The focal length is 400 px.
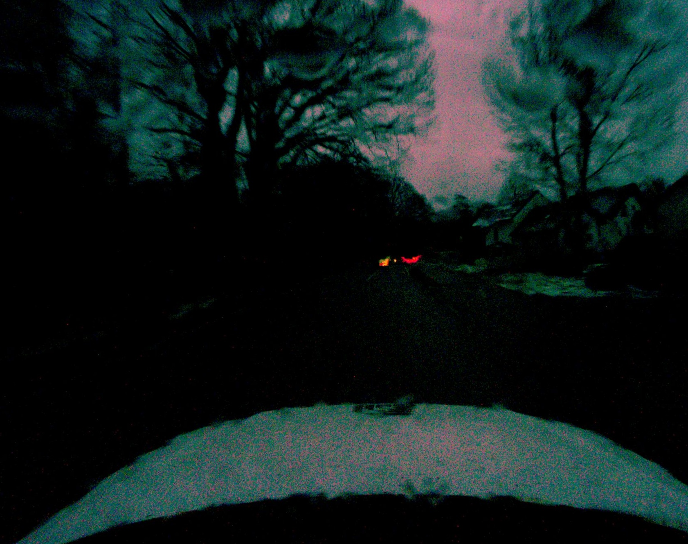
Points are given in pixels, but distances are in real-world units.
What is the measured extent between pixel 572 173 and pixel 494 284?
46.0ft

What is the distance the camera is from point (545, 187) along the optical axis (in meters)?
23.3

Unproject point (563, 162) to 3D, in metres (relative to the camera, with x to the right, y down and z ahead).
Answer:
(15.40, -7.46, 25.84)

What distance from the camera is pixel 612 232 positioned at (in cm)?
6176

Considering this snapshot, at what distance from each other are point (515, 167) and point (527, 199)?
39.4m

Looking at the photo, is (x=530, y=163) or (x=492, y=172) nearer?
(x=492, y=172)

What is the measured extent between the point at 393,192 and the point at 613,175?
13.9 metres

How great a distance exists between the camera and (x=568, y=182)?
22777 millimetres

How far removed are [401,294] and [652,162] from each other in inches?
714

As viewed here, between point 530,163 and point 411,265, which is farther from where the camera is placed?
point 411,265

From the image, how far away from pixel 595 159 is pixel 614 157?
11.0 feet

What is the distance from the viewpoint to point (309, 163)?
13.7 meters

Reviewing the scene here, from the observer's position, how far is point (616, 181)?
2357cm

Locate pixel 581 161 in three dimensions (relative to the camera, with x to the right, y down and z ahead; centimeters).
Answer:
(1434, -650, 2217)

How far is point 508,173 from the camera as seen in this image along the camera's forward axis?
78.6 ft

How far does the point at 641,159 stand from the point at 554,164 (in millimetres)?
5195

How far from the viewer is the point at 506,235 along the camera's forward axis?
186ft

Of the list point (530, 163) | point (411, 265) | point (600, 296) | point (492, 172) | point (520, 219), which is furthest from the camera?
point (411, 265)

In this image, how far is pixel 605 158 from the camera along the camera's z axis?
20.4 m

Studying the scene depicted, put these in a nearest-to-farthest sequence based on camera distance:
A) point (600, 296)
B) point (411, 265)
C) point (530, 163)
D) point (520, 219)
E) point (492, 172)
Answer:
1. point (600, 296)
2. point (492, 172)
3. point (530, 163)
4. point (520, 219)
5. point (411, 265)

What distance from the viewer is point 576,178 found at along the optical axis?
858 inches

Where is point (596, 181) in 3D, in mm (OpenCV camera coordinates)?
(16121, -5582, 23389)
